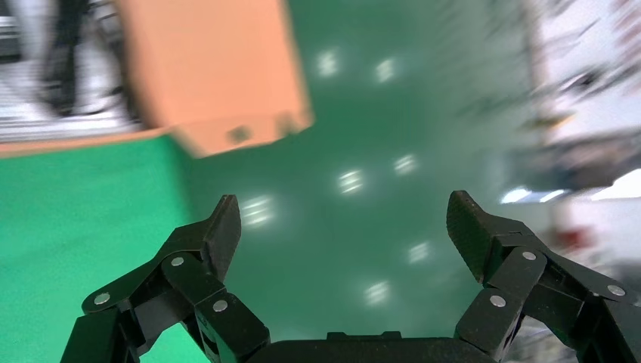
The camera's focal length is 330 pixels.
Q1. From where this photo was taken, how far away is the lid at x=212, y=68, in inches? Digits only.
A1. 17.9

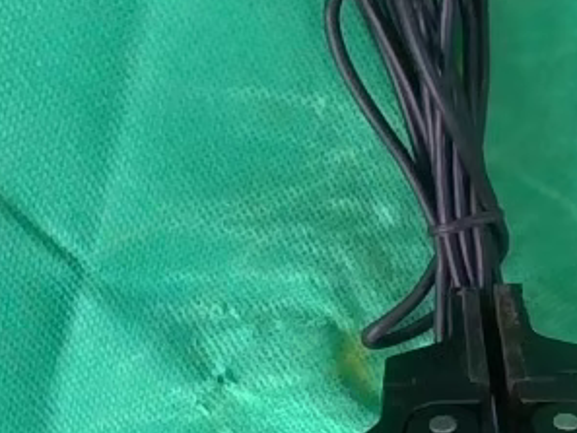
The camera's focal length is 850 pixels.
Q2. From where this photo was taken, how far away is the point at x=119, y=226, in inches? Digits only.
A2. 7.2

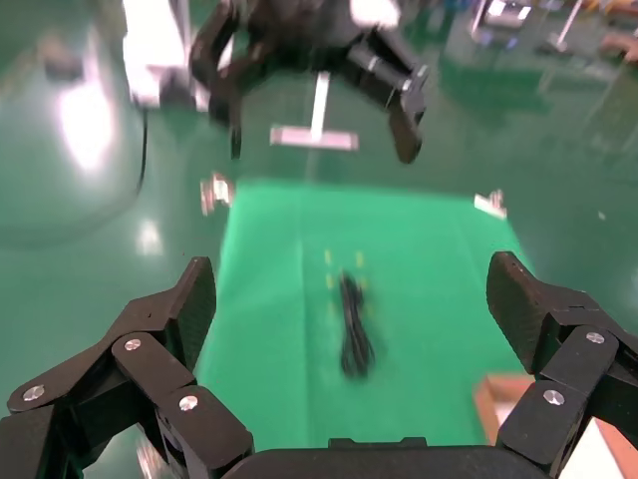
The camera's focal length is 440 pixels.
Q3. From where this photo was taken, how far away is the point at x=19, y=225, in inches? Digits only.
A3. 26.9

